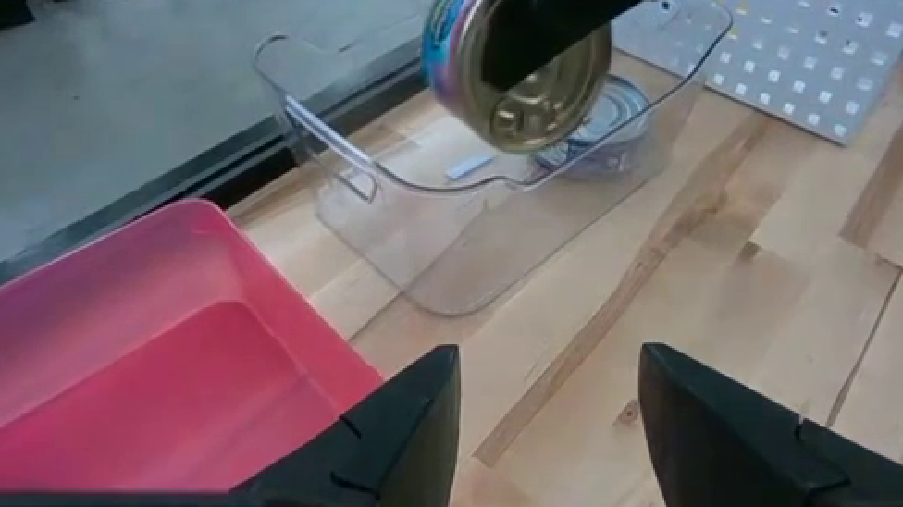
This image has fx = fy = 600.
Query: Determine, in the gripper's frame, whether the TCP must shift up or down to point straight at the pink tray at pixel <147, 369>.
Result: down
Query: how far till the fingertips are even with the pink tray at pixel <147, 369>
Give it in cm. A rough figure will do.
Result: 17
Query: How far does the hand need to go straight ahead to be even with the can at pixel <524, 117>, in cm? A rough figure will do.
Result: 21
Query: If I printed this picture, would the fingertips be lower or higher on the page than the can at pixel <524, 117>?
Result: lower
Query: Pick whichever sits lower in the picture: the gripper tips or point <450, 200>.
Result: the gripper tips
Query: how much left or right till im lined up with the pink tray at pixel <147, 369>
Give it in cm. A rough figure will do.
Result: left by 19
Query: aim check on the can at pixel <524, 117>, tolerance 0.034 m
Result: yes
